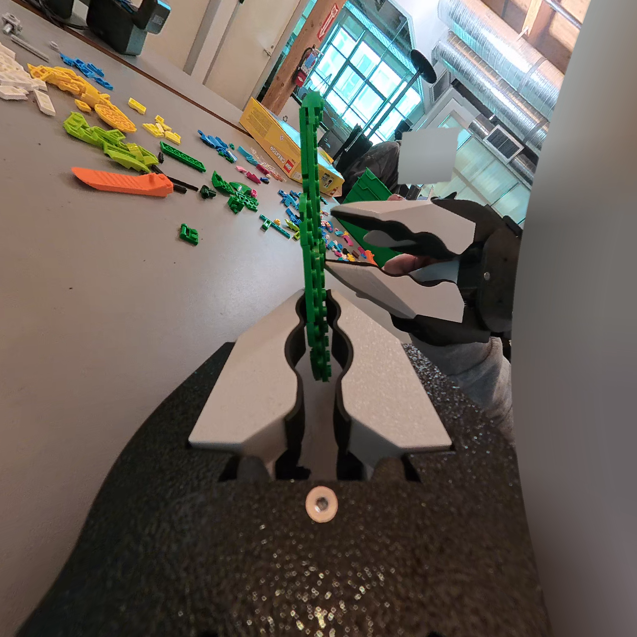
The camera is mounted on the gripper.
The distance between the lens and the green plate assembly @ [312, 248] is eleven centimetres.
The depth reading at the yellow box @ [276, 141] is sixty centimetres.
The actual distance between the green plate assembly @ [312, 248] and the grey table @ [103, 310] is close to eleven centimetres.
